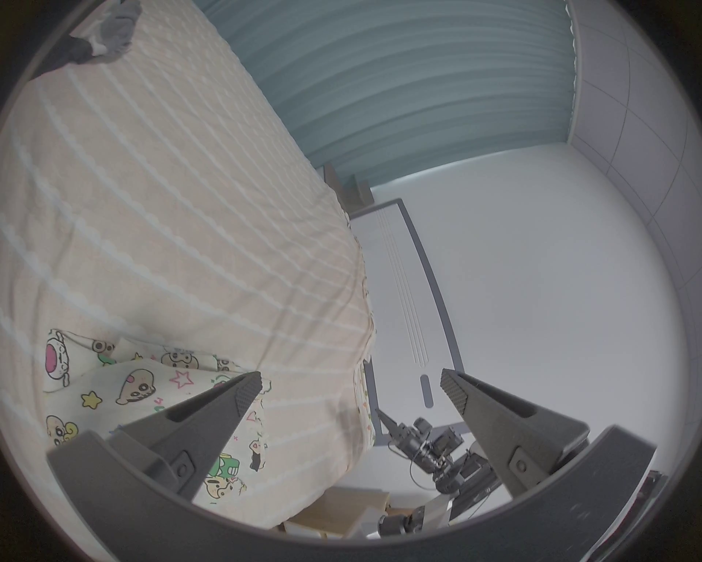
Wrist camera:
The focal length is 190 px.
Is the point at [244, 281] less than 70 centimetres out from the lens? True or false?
True.
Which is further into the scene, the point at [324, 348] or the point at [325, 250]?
The point at [325, 250].
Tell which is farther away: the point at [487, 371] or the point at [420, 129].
The point at [420, 129].
